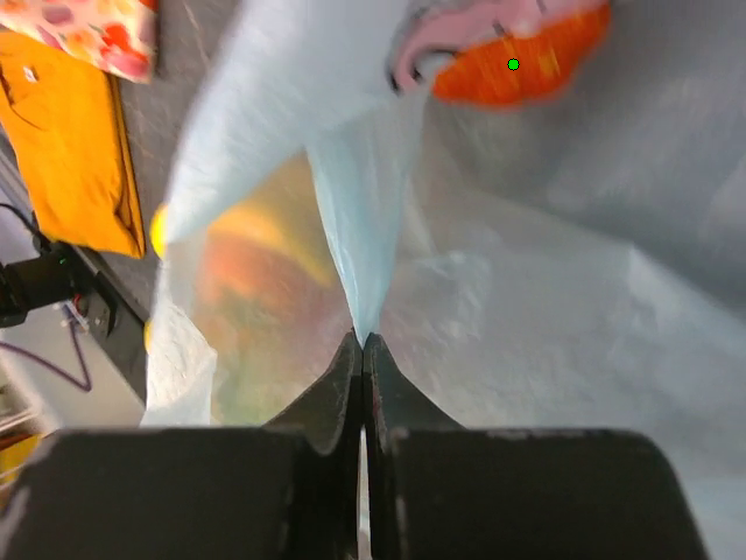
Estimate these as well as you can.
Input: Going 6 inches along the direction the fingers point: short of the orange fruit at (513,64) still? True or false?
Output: false
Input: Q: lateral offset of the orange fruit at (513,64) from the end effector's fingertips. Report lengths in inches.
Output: right: 2.4 inches
